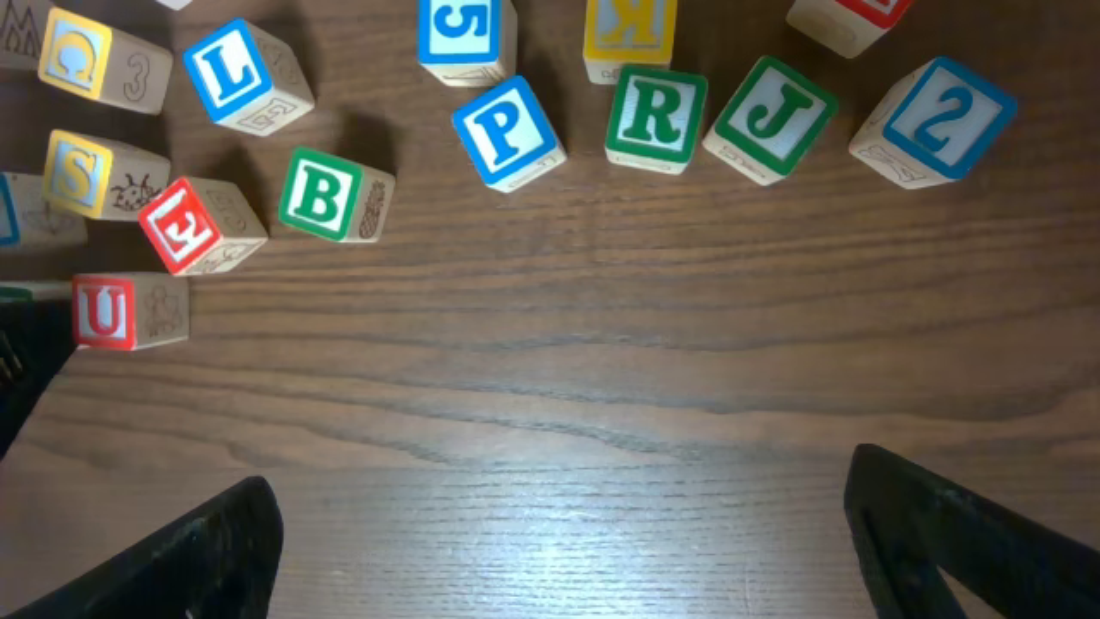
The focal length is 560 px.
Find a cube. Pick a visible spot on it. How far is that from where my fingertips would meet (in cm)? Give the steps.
Where the fingertips would meet: at (543, 511), depth ≈ 9.5 cm
Cube: at (774, 119), depth ≈ 18.3 cm
Forward = object depth - fingertip depth = 18.3 - 9.5 = 8.8 cm
Right of the fingertips ≈ 7.6 cm
Down from the fingertips ≈ -9.6 cm
Total distance = √(forward² + right² + down²) = √(8.8² + 7.6² + (-9.6)²) = 15.1 cm
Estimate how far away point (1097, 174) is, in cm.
19.6
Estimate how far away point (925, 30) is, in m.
0.200
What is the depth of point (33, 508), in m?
0.288
